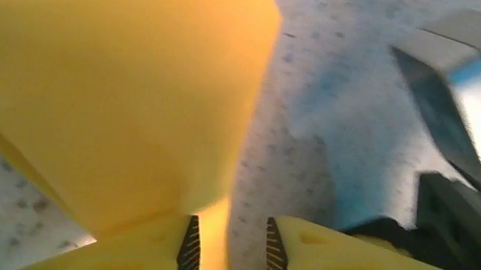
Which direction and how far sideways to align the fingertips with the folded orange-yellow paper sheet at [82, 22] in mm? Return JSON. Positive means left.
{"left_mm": 28}
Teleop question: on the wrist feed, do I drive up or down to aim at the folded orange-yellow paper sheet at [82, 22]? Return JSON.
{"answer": "up"}
